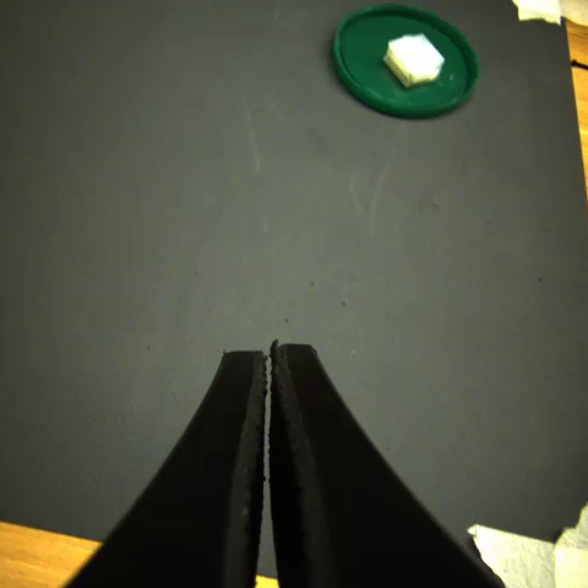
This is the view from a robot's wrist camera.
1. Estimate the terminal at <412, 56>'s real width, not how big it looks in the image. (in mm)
29 millimeters
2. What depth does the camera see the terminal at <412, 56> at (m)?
0.426 meters
